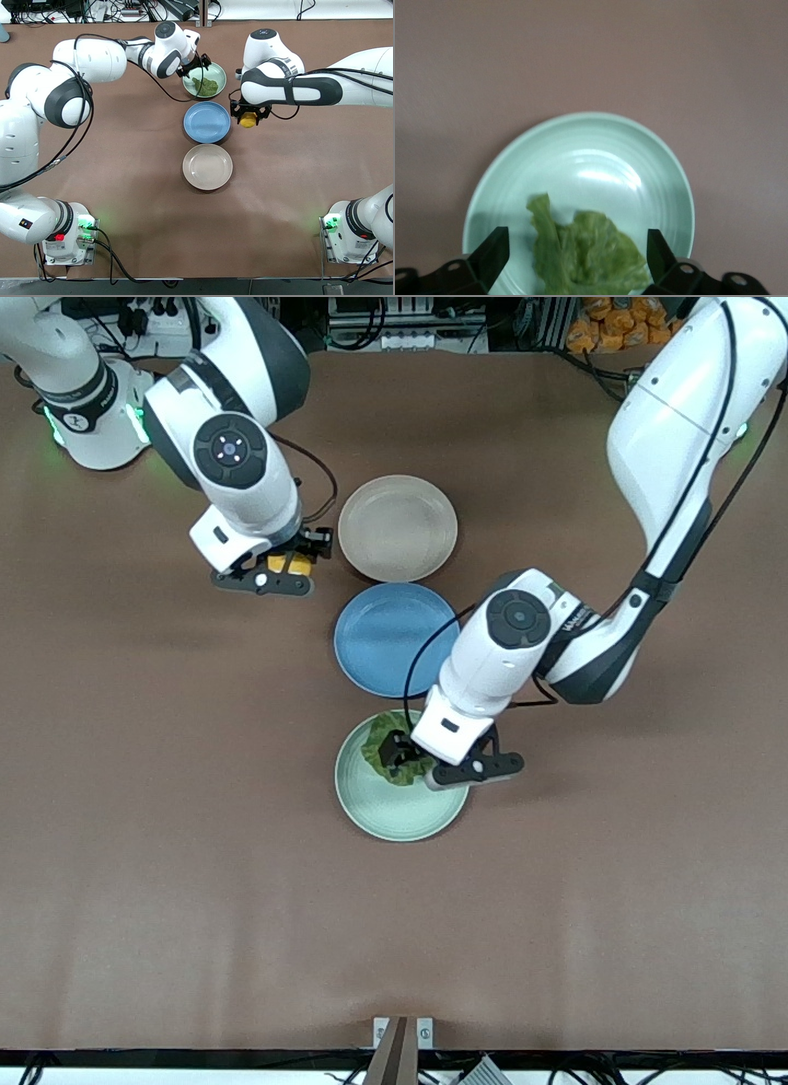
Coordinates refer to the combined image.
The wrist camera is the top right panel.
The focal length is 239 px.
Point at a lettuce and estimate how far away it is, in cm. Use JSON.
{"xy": [586, 258], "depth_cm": 18.9}
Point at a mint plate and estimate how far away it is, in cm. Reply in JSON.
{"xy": [591, 160], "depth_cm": 20.7}
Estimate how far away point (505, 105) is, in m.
0.190
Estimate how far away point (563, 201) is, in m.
0.199
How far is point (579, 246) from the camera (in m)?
0.191
